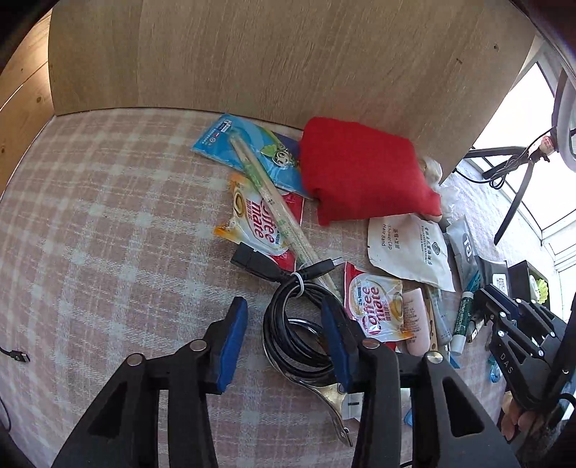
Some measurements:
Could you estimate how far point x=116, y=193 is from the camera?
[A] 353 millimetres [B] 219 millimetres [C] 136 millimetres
C
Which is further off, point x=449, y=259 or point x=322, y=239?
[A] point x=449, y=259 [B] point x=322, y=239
A
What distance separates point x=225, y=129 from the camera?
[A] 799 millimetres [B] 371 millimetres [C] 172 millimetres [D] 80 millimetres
C
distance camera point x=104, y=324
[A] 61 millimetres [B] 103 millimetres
B
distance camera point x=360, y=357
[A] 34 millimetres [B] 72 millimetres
B
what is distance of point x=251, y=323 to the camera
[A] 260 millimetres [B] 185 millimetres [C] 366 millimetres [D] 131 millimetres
D
